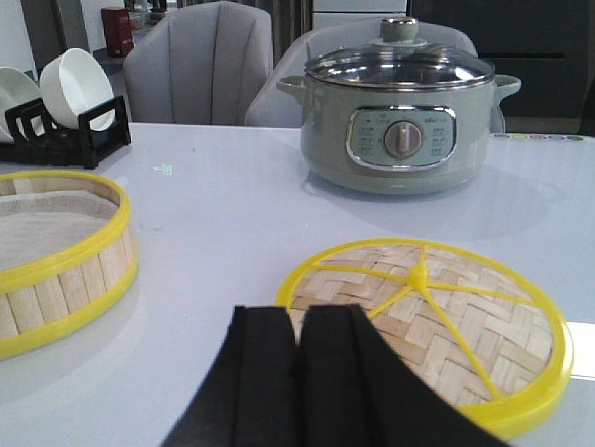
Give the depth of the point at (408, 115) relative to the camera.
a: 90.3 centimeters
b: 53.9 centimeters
b
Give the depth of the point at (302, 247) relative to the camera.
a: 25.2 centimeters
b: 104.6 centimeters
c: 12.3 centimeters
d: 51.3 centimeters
d
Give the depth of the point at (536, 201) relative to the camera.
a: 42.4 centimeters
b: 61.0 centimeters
b
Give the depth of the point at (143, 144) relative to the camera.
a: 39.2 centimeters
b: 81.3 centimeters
b
